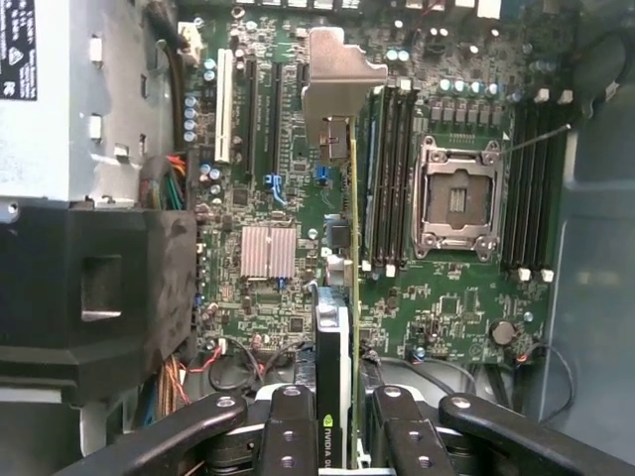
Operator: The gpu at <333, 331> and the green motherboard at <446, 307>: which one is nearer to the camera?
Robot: the gpu
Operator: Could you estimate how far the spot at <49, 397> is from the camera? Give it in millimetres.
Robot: 195 millimetres
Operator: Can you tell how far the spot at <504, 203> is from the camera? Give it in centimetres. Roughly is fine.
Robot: 33 centimetres
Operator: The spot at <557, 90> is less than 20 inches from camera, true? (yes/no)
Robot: yes
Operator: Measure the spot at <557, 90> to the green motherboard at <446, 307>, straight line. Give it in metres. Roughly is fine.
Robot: 0.20 metres
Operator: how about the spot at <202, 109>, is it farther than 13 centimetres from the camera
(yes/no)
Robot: yes
